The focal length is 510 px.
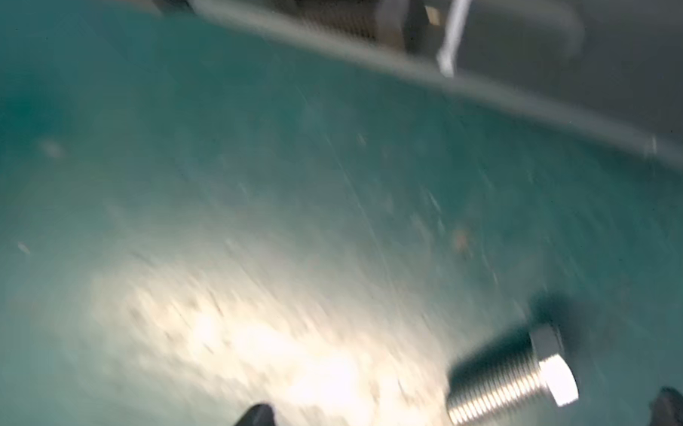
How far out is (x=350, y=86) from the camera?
19.6 centimetres

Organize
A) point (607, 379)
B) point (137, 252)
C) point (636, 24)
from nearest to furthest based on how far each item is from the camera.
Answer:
point (636, 24)
point (607, 379)
point (137, 252)

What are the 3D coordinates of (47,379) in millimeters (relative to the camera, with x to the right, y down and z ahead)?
(-114, 61, 237)

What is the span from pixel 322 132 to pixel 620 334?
138 mm

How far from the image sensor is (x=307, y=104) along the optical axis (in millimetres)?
201

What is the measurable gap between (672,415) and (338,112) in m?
0.148

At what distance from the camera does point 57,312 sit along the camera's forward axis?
23.3 cm

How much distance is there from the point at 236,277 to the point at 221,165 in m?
0.042

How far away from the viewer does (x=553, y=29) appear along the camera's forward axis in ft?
0.581

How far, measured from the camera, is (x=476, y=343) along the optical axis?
7.84 inches

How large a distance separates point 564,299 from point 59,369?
204 mm

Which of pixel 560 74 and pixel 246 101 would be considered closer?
pixel 560 74

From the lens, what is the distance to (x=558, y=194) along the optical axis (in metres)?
0.185

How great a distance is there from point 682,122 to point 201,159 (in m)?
0.188

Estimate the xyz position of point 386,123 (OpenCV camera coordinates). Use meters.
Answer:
(0.019, -0.033, 0.195)

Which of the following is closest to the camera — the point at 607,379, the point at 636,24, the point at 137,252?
the point at 636,24

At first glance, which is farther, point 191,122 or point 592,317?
point 191,122

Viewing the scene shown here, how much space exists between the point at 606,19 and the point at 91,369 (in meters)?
0.241

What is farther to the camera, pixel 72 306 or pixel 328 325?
pixel 72 306

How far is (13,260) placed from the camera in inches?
9.19

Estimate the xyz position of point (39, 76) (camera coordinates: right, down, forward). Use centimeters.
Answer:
(-11.5, -5.2, 22.1)

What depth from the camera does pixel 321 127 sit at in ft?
0.659

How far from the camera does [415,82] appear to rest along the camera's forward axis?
19.1 cm
